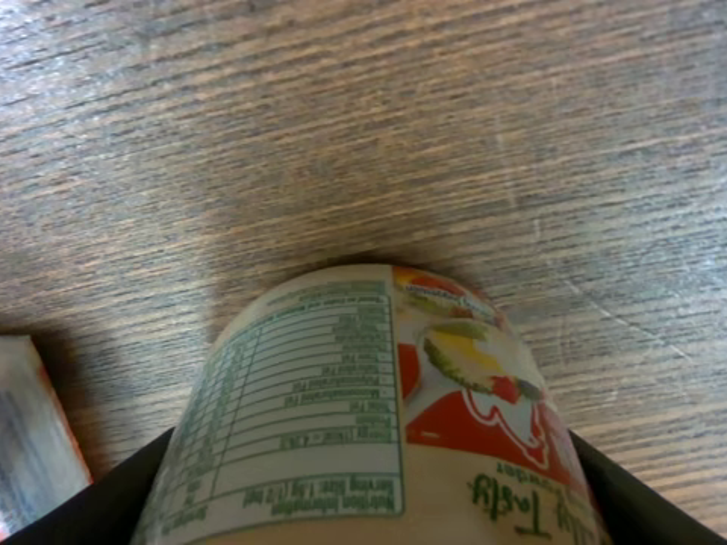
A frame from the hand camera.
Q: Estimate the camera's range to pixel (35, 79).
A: Around 7.4 centimeters.
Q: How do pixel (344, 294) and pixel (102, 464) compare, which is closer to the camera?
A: Pixel (344, 294).
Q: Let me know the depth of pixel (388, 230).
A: Around 8.7 centimeters.
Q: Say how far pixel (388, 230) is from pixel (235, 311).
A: Around 3.4 centimeters.
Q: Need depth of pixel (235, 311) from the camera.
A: Around 9.6 centimeters.
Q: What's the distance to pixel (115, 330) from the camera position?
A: Around 9.9 centimeters.
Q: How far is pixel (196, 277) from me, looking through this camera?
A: Around 9.2 centimeters.
